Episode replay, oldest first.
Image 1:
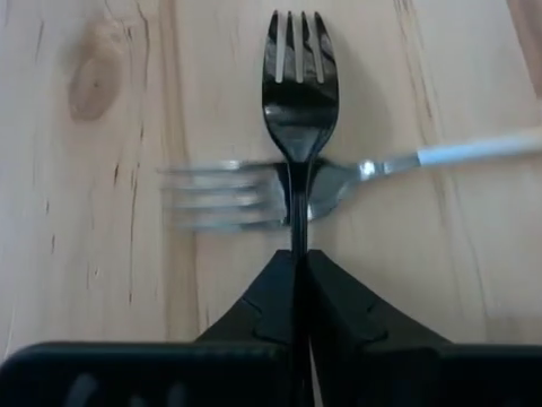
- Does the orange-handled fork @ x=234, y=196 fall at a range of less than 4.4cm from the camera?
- No
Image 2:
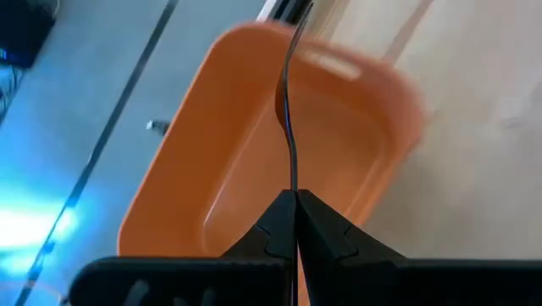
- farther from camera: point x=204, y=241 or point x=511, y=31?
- Point x=204, y=241
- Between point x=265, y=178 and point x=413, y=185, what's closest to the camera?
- Point x=413, y=185
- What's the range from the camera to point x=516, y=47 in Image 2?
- 18.4cm
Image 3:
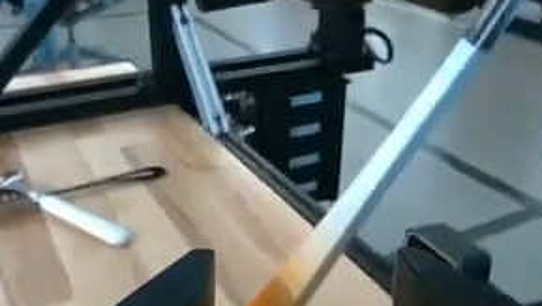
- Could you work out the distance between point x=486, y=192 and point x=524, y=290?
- 60.2cm
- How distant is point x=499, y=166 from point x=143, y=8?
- 217.3cm
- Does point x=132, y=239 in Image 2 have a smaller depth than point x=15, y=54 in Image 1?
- No
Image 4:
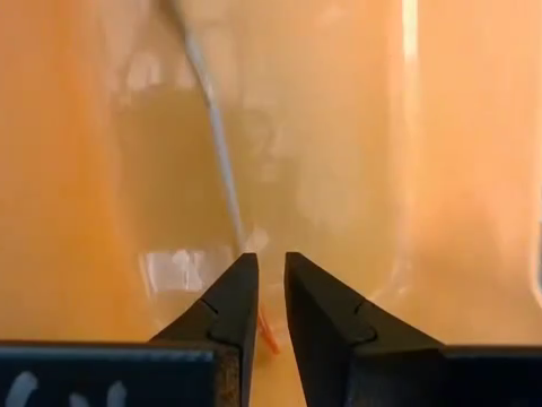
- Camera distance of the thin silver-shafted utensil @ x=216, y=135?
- 13.2cm
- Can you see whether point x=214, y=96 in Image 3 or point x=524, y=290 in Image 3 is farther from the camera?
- Point x=524, y=290 in Image 3
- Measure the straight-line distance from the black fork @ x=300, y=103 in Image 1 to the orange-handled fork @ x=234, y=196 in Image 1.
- 3.1cm
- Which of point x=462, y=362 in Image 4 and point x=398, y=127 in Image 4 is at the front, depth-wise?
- Point x=462, y=362 in Image 4
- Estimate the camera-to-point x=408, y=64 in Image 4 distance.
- 14.8cm
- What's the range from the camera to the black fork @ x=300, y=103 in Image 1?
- 9.9cm
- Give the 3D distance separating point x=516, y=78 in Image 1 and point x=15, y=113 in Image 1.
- 14.9cm
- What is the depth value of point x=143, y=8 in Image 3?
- 66.6cm
